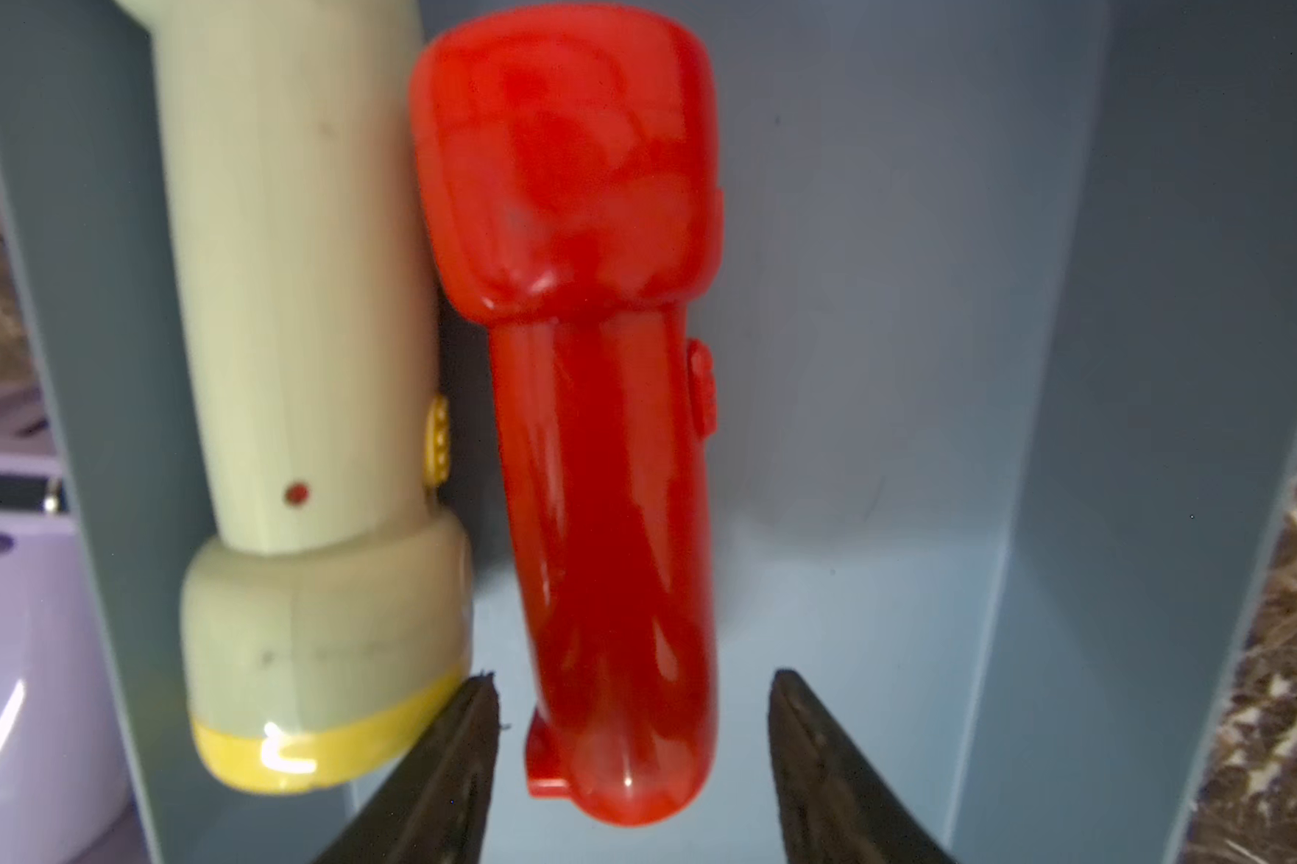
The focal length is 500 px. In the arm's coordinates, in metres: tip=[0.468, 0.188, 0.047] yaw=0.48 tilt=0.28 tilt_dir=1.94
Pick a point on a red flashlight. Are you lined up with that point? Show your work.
Red flashlight: pixel (562, 98)
Going straight down, the gripper lands at: (632, 702)
Error right in the image ≈ -0.010 m
Error up in the image ≈ 0.093 m
Image right, in the arm's axes = (cos(yaw), sin(yaw)) = (cos(0.48), sin(0.48)) = (0.887, 0.462)
Image up, in the arm's axes = (-sin(yaw), cos(yaw)) = (-0.462, 0.887)
Move = error right × image right + error up × image up = -0.010 × (0.887, 0.462) + 0.093 × (-0.462, 0.887) = (-0.052, 0.078) m
Goal = tip + move = (0.468, 0.188) + (-0.052, 0.078) = (0.416, 0.266) m
Length of the move = √((-0.052)² + 0.078²) = 0.094 m
Lined up (within 0.02 m)? 0.094 ≥ 0.02, so no
